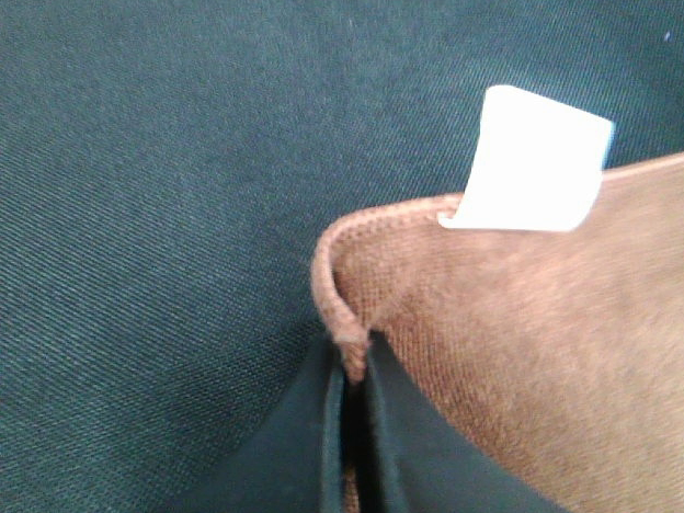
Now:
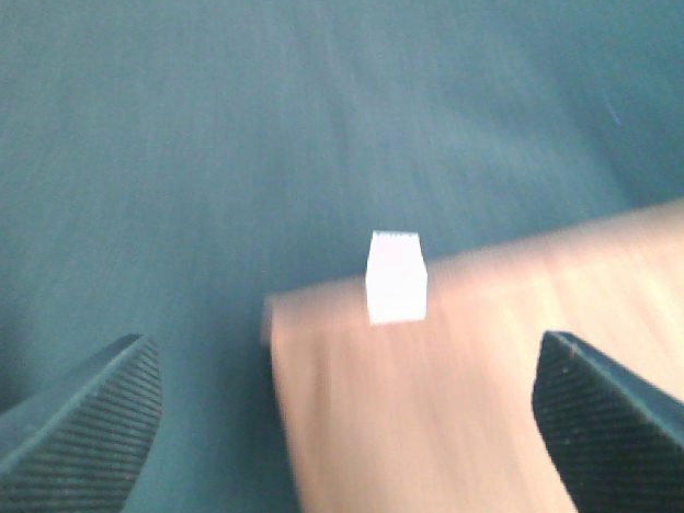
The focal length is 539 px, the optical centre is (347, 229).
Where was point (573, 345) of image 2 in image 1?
on the gripper
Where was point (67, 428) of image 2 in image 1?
on the gripper
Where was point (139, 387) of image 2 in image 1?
on the gripper
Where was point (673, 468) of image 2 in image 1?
on the gripper
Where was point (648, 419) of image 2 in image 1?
on the gripper
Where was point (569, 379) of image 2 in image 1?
on the gripper
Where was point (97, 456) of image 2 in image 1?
on the gripper
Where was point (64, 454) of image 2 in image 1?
on the gripper
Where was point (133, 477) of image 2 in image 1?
on the gripper
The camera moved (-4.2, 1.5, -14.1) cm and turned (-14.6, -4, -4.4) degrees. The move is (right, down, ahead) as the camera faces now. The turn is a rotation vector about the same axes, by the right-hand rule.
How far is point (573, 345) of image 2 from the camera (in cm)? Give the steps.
In image 1: it moves with the camera, so can't triangulate
Estimated depth ≈ 10.8 cm
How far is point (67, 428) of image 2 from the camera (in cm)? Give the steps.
In image 1: it moves with the camera, so can't triangulate
Estimated depth ≈ 8.3 cm
